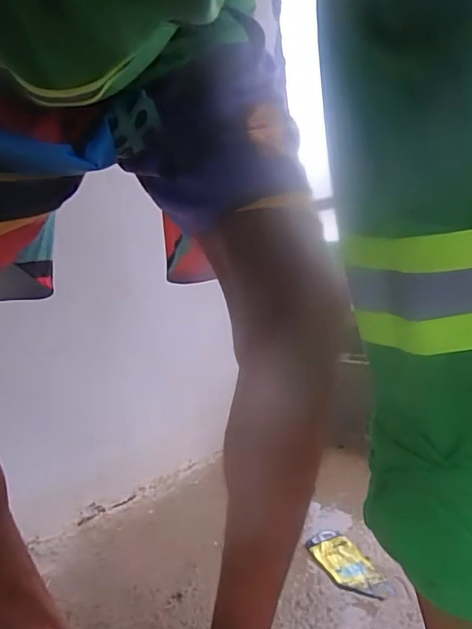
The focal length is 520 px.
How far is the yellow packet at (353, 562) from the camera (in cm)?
81.5
